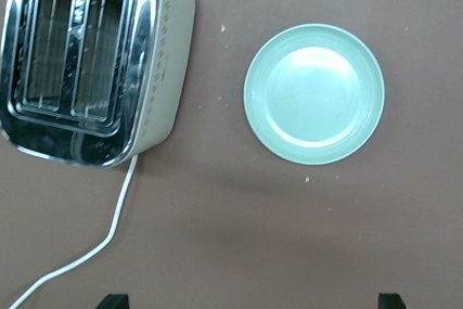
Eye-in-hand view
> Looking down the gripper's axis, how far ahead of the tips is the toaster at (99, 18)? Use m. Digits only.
0.297
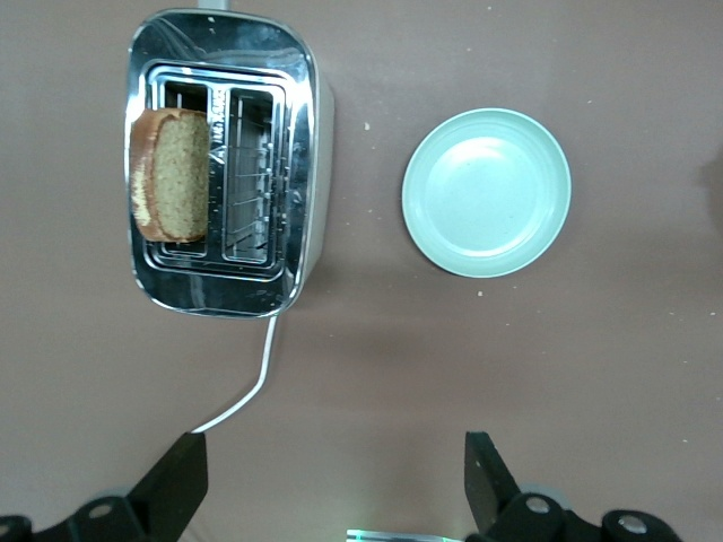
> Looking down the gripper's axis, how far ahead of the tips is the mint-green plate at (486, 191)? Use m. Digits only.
0.381
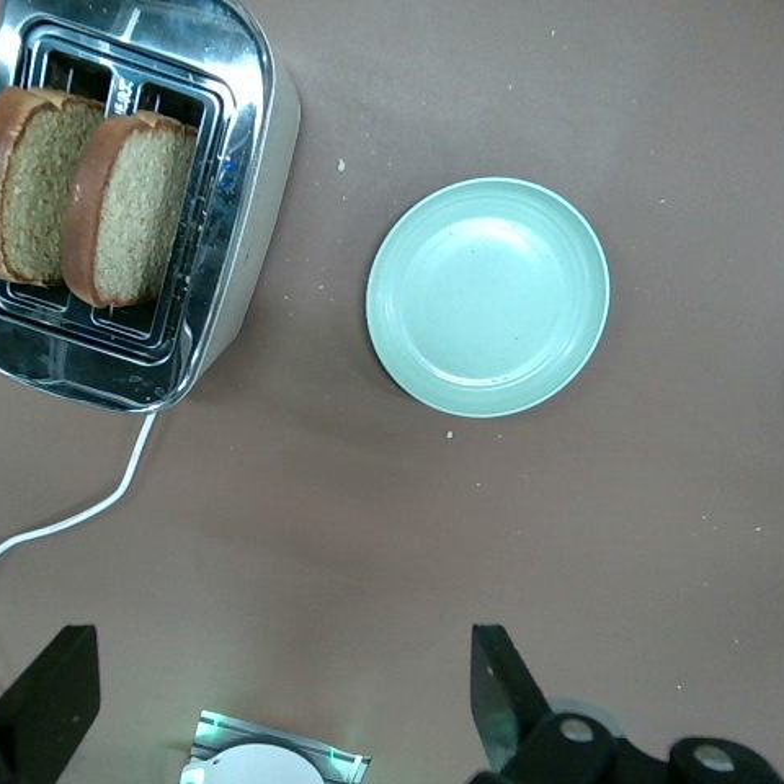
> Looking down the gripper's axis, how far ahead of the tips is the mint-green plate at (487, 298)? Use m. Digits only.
0.384
